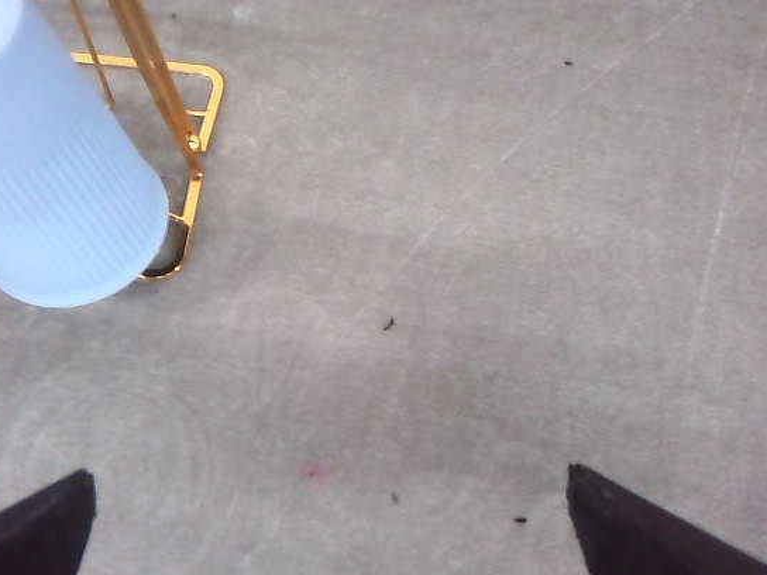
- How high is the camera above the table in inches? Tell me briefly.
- The camera is at 11.2 inches.
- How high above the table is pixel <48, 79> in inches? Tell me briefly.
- It's 5.2 inches up.
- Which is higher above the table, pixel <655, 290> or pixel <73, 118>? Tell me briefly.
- It's pixel <73, 118>.
